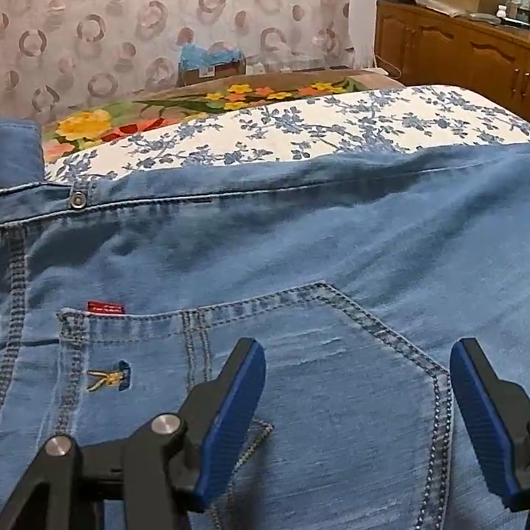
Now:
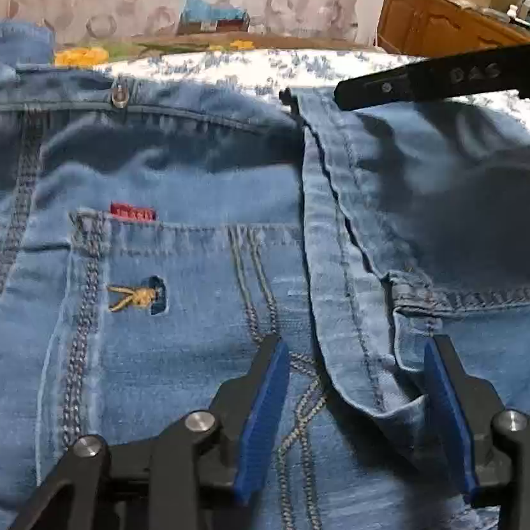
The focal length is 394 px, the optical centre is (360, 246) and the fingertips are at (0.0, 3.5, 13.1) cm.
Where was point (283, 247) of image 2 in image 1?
[227, 324]
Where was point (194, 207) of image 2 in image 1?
[157, 293]
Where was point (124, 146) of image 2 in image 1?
[91, 240]
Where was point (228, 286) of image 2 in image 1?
[179, 364]
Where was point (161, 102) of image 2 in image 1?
[113, 197]
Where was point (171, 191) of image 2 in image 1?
[136, 275]
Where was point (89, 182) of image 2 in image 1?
[68, 280]
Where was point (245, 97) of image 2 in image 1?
[195, 173]
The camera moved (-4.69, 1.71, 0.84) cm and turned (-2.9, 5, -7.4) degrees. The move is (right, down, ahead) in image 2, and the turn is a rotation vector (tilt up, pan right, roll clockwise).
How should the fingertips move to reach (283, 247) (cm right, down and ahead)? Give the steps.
Same point in image 1: (227, 324)
Lens distortion: too large to triangulate
Depth ≈ 15.2 cm
Right of the camera = (x - centre x) × depth / focal length = (283 - 360) × 15.2 / 394 = -3.0 cm
Down from the camera = (y - centre y) × depth / focal length = (247 - 246) × 15.2 / 394 = 0.0 cm
From the fingertips = (right, down, depth) - fingertips = (-3.0, 0.0, 15.2) - (0.0, 3.5, 13.1) = (-3.0, -3.5, 2.1) cm
Would closing now pinch that exact spot? no
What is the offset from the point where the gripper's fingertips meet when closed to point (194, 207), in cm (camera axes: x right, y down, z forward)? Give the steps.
Same point in image 1: (157, 293)
Lens distortion: too large to triangulate
Depth ≈ 15.5 cm
Right of the camera ≈ -7.0 cm
Down from the camera ≈ -1.6 cm
From the fingertips = (right, down, depth) - fingertips = (-7.0, -1.6, 15.5) - (0.0, 3.5, 13.1) = (-7.0, -5.1, 2.4) cm
Would closing now pinch that exact spot? no
